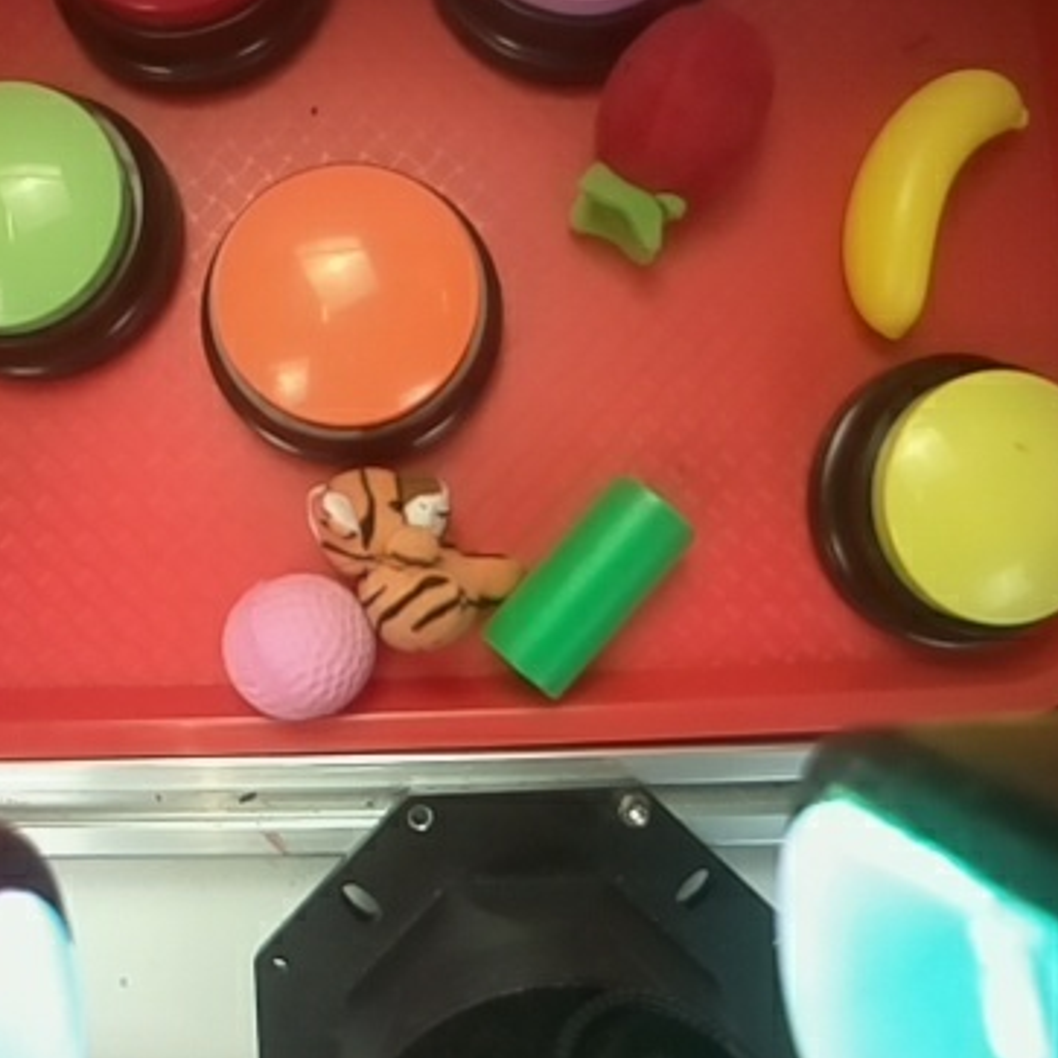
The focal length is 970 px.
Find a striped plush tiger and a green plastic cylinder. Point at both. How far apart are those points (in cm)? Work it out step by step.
Striped plush tiger: pixel (406, 561), depth ≈ 26.1 cm
Green plastic cylinder: pixel (587, 587), depth ≈ 26.0 cm
Offset across the image ≈ 4.9 cm
Depth offset = 26.1 - 26.0 = 0.1 cm
Distance = √(offset across the image² + depth offset²) = √(4.9² + 0.1²) = 4.9 cm
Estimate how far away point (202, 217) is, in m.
0.287
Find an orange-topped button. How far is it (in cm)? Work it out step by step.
Position in the image: (348, 304)
Edges: (205, 310), (499, 310)
Size in pixels = 499 - 205 = 294 px
True size ≈ 7.9 cm
Depth = focal length · true size / size in pixels = 970 · 7.9 / 294 = 26.1 cm
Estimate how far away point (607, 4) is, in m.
0.265
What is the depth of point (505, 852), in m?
0.266
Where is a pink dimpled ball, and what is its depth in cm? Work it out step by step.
Position in the image: (298, 645)
Edges: (226, 662), (372, 633)
Size in pixels = √((372 - 226)² + (662 - 633)²) = 149 px
True size ≈ 4.0 cm
Depth = focal length · true size / size in pixels = 970 · 4.0 / 149 = 26.0 cm
